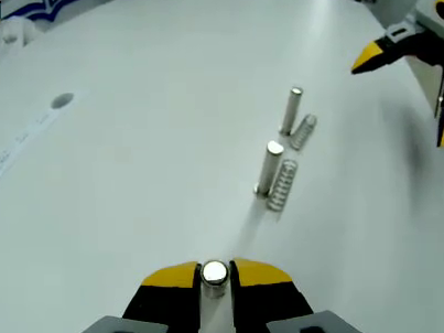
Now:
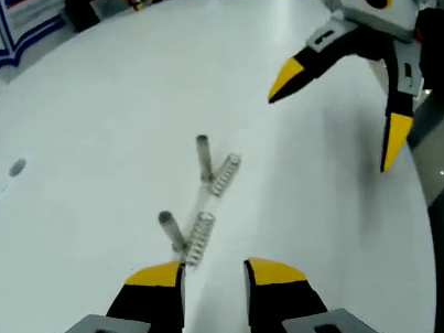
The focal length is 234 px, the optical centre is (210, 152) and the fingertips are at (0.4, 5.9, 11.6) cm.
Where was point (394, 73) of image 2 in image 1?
out of view
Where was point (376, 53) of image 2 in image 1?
[432, 58]
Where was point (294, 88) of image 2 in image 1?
[373, 67]
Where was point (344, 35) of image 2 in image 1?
[414, 35]
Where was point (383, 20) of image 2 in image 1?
out of view
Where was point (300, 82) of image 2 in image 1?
[377, 62]
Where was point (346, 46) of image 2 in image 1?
[410, 47]
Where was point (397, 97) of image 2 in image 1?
out of view
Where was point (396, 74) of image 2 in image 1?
out of view
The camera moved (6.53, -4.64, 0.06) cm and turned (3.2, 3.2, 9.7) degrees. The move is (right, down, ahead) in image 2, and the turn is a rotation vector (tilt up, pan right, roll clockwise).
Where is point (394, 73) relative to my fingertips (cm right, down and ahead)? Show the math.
In image 1: out of view, so can't triangulate
Depth: about 14.9 cm
Right of the camera: about 16.2 cm
Down from the camera: about -6.9 cm
From the fingertips = (right, down, depth) - fingertips = (16.2, -6.9, 14.9) - (0.4, 5.9, 11.6) = (15.8, -12.8, 3.3) cm
Between the fingers? no
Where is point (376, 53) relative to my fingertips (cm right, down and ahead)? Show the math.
In image 1: (432, 58)
Lens distortion: too large to triangulate
Depth: about 19.8 cm
Right of the camera: about 18.8 cm
Down from the camera: about -11.2 cm
From the fingertips = (right, down, depth) - fingertips = (18.8, -11.2, 19.8) - (0.4, 5.9, 11.6) = (18.4, -17.1, 8.2) cm
Between the fingers? no
